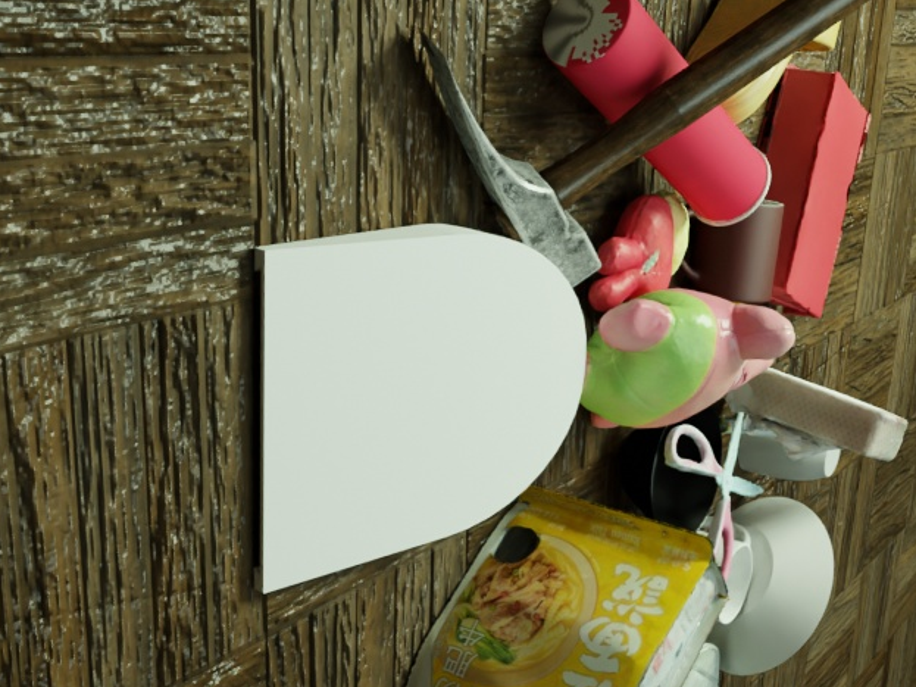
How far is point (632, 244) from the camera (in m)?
1.008
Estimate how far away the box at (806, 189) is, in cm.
138.7
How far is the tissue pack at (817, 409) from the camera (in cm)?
123.6
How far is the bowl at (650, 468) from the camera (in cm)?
114.4
